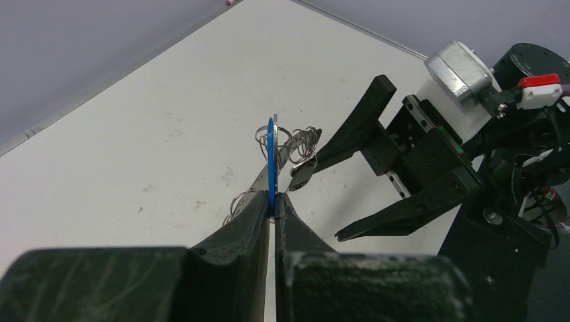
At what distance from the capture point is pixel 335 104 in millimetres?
608

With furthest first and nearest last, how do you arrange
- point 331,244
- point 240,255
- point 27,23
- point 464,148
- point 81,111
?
point 81,111
point 27,23
point 331,244
point 464,148
point 240,255

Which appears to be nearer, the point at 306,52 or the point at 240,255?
the point at 240,255

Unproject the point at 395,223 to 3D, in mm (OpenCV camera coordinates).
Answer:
(101, 52, 260)

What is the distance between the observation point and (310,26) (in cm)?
74.7

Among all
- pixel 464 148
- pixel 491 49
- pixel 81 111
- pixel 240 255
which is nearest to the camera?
pixel 240 255

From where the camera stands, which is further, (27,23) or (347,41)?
(347,41)

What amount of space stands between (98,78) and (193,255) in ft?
2.441

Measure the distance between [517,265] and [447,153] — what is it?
0.348 m

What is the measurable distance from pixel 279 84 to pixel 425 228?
40.3 centimetres

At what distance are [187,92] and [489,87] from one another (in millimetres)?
556

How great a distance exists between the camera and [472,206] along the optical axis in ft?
1.583

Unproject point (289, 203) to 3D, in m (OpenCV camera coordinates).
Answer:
(0.003, 0.016, 0.123)

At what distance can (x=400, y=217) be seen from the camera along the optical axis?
250 millimetres

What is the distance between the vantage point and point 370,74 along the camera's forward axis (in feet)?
2.157

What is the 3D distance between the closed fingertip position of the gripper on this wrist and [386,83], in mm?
166

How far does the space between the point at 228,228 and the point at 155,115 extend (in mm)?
557

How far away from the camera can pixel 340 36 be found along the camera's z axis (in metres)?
0.727

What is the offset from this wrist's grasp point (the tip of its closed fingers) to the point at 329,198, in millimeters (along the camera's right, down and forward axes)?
(84, 41, 345)

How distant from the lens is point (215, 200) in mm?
488

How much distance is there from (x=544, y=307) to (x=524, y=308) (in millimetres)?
30

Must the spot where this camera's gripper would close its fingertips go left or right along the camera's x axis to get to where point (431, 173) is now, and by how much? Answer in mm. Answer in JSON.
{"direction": "right", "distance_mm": 133}

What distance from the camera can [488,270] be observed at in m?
0.434

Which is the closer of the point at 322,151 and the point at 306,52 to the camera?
the point at 322,151

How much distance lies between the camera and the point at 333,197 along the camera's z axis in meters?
0.497

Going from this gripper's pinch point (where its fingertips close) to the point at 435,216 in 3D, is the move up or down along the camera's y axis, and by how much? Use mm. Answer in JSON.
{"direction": "down", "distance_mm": 28}

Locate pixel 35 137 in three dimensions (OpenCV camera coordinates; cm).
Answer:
(-47.5, -5.1, 55.0)
